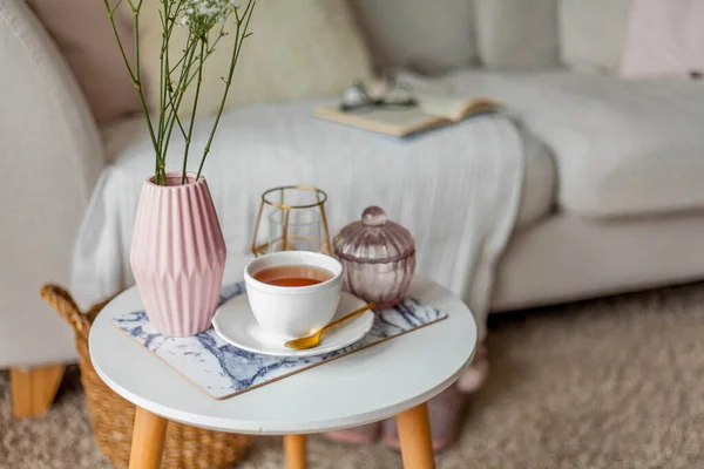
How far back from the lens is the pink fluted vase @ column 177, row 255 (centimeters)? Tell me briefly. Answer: Around 120 centimetres.
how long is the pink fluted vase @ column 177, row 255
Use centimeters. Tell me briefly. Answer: Around 17 centimetres, longest side.
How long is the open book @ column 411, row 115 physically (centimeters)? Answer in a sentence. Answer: I make the open book @ column 411, row 115 about 28 centimetres.
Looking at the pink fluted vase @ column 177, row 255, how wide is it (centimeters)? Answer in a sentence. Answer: That'd be about 10 centimetres.
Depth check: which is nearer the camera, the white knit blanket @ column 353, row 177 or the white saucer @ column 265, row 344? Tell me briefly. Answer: The white saucer.
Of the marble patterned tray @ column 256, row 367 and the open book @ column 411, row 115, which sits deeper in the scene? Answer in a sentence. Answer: The open book is the more distant one.
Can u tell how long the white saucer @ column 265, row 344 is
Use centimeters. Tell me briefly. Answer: Best guess, 16 centimetres.
